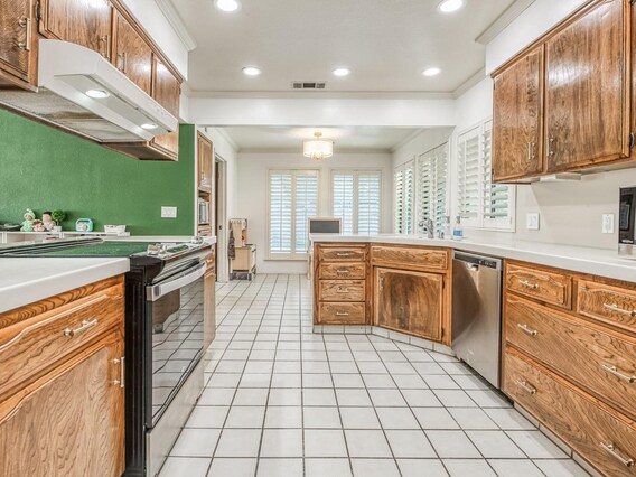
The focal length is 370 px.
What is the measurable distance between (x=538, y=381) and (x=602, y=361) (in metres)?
0.46

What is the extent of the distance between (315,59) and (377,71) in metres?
0.66

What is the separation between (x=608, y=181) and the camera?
2.23 m

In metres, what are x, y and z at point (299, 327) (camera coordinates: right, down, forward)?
(-0.19, 0.91, 3.81)

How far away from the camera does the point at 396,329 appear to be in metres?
3.41

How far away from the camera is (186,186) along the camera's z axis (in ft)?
13.8

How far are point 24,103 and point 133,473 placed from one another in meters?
1.63

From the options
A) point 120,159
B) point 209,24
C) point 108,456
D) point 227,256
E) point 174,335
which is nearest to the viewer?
point 108,456

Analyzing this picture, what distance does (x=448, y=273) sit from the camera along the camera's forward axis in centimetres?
303

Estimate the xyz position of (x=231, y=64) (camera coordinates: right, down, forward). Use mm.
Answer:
(-820, -1641, 3494)

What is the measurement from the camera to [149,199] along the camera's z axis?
411cm

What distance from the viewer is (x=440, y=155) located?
4937 millimetres

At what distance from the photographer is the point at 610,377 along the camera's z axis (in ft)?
4.88

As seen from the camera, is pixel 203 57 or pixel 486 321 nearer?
pixel 486 321

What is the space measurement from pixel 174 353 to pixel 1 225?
131 inches

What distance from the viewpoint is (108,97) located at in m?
1.62

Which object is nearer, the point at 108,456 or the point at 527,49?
the point at 108,456

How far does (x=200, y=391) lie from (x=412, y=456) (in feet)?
4.15

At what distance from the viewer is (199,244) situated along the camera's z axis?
7.05 feet

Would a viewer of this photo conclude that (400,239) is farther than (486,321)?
Yes

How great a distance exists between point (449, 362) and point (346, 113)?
2.84 m

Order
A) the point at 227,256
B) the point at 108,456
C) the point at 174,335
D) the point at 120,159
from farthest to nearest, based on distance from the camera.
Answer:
the point at 227,256 > the point at 120,159 > the point at 174,335 > the point at 108,456

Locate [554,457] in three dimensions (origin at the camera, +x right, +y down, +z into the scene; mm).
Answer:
(1081, 1002, 1751)
